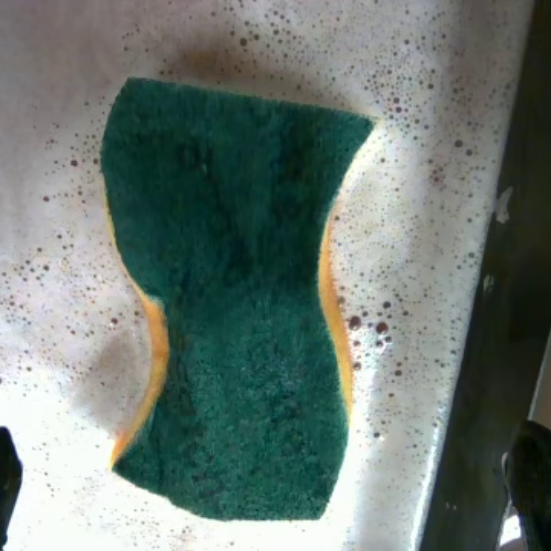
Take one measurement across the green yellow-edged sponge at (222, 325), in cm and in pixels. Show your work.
Physical span: about 11.1 cm
Endpoints: (207, 517), (240, 96)
Apparent span = sqrt((240 - 207)^2 + (517 - 96)^2) = 422 px
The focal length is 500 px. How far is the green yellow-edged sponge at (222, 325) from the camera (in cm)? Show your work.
Distance = focal length * physical span / apparent span = 500 * 11.1 / 422 = 13.2 cm
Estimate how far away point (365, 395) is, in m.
0.160
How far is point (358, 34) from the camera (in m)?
0.140
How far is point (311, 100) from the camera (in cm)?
14.3
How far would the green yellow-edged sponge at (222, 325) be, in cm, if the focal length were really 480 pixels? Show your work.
Distance = focal length * physical span / apparent span = 480 * 11.1 / 422 = 12.6 cm
